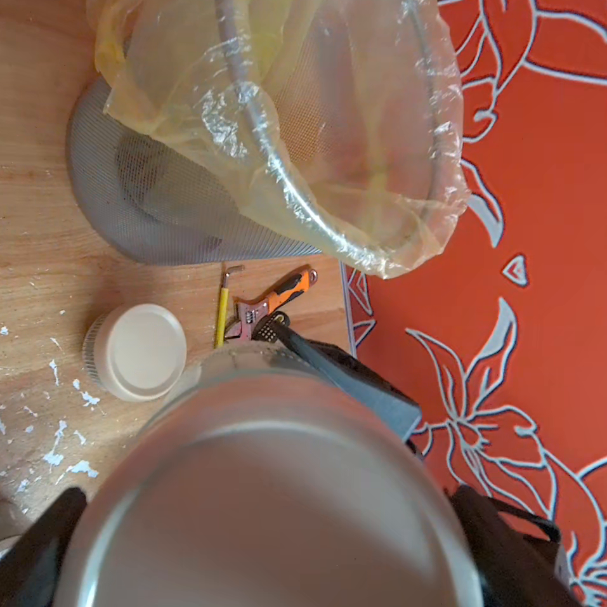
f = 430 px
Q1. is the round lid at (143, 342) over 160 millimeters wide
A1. no

